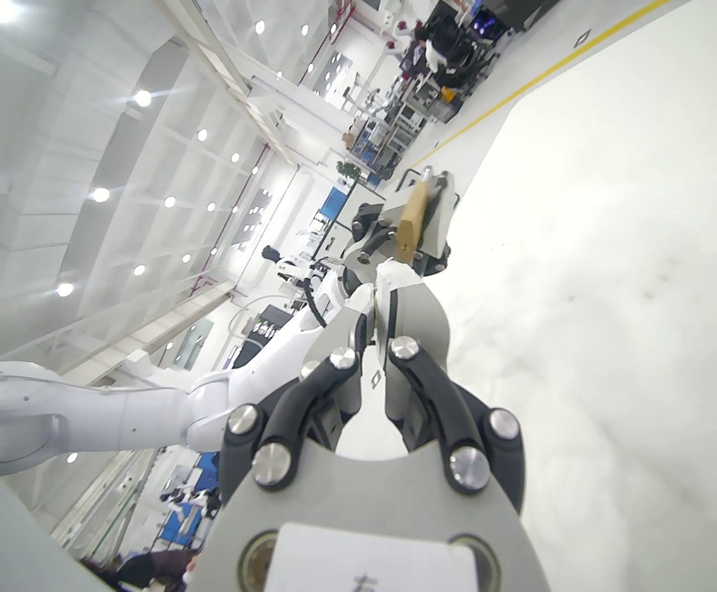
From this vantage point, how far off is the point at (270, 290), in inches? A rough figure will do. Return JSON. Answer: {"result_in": 272}
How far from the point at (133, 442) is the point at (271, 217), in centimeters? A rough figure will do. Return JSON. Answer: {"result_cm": 687}
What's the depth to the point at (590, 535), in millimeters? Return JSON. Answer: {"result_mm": 144}
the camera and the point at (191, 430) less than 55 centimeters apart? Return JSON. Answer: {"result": true}
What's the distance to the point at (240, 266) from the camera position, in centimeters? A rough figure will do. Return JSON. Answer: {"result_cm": 695}
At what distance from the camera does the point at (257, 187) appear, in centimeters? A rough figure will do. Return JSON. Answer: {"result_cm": 668}
